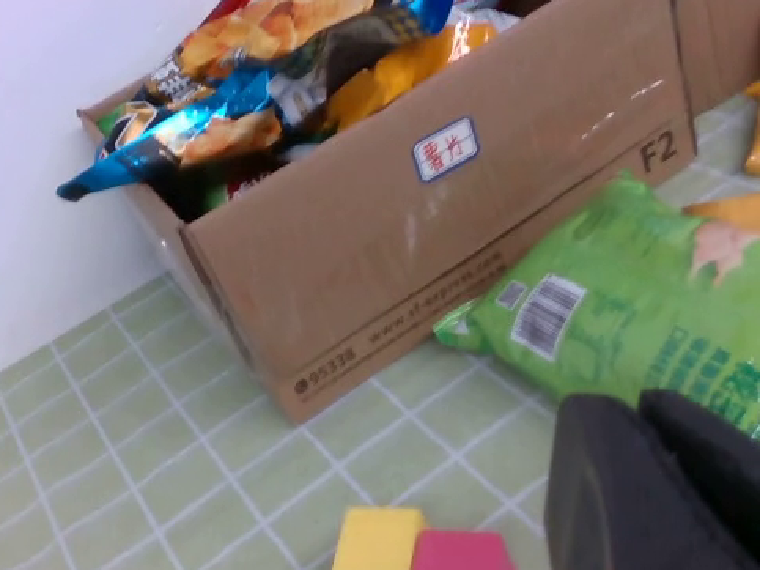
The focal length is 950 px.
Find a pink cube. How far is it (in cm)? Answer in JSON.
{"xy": [464, 559], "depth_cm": 40.4}
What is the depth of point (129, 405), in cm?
63.5
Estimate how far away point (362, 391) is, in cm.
56.0
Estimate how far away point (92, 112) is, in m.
0.672
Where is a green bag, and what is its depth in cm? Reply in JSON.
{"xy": [636, 296], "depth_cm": 44.0}
